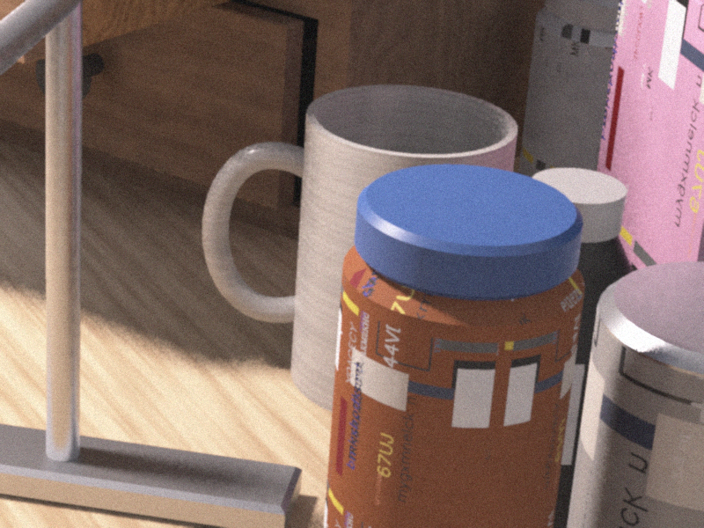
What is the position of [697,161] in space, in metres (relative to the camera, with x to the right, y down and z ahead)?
(0.116, -0.035, 0.607)

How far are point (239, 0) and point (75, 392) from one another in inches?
20.72

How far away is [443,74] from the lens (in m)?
0.84

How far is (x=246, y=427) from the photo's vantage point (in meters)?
0.66

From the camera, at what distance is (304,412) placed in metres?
0.67

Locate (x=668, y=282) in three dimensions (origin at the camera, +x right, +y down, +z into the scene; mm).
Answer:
(94, 6, 534)

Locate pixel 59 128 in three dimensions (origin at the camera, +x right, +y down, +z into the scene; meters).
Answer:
(-0.091, -0.042, 0.557)

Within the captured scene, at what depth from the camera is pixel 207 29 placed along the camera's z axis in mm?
793

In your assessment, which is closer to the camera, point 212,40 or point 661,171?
point 661,171

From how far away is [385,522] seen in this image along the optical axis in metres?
0.48

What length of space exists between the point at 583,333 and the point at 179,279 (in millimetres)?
259

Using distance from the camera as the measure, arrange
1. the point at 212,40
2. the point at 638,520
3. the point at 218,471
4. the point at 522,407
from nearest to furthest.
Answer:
the point at 522,407 → the point at 638,520 → the point at 218,471 → the point at 212,40

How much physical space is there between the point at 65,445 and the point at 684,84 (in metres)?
0.24

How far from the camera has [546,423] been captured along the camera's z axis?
47.1 centimetres

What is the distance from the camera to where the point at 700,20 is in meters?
0.60

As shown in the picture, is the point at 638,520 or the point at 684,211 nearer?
the point at 638,520

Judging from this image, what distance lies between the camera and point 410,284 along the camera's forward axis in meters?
0.45

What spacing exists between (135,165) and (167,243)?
0.229ft

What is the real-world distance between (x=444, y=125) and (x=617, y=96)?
0.07 m

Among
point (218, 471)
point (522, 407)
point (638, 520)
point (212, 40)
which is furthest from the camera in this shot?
point (212, 40)

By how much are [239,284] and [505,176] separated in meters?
0.22

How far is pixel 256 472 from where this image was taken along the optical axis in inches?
23.95
